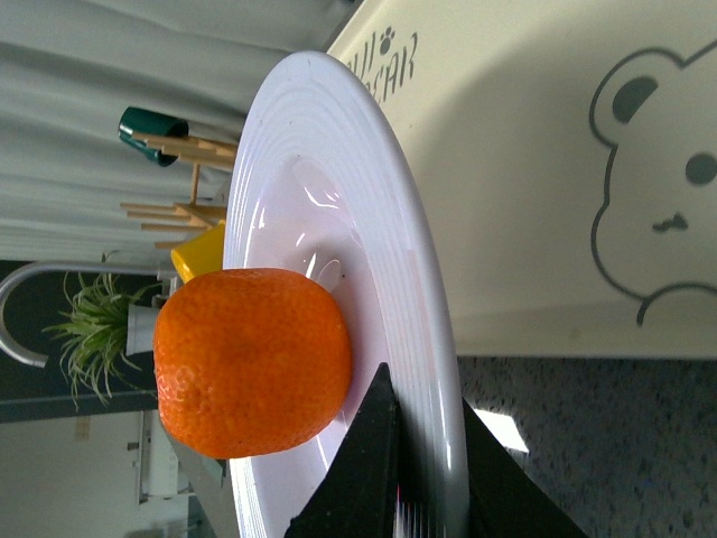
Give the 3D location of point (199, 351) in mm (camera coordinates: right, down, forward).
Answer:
(-48, 24, 135)

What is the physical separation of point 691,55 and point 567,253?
77 millimetres

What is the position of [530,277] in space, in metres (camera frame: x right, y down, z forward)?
(0.076, 0.002, 0.197)

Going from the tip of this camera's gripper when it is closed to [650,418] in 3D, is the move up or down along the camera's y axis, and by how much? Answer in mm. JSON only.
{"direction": "down", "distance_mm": 27}

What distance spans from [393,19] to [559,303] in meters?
0.244

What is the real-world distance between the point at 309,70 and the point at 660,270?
0.130 meters

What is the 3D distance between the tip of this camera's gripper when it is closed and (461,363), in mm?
150

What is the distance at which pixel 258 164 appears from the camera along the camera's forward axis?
187 millimetres

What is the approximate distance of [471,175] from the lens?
236 millimetres

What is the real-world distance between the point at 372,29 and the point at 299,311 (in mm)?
282

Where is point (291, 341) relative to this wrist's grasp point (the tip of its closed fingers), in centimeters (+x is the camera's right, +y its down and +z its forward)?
(-3.0, -0.1, 4.5)

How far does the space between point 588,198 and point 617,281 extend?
35mm

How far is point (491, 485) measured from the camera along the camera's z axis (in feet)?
0.217

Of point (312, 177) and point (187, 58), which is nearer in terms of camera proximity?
point (312, 177)

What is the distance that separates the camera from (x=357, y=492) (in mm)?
61

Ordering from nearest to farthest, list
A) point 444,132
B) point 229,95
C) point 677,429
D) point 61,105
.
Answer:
point 677,429, point 444,132, point 229,95, point 61,105

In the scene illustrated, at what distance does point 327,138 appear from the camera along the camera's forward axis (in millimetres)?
116

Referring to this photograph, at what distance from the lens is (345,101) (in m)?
0.096

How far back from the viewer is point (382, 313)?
0.089m

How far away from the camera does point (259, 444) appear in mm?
145

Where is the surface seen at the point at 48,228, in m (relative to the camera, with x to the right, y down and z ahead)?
(-0.780, -0.115, 1.110)

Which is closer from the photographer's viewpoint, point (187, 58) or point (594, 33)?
point (594, 33)

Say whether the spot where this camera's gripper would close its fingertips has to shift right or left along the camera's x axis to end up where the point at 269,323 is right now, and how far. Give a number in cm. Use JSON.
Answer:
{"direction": "left", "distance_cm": 3.7}

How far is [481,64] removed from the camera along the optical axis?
0.764ft

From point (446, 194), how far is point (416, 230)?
0.625 feet

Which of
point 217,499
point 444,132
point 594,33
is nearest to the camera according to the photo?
point 594,33

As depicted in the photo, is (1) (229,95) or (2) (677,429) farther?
(1) (229,95)
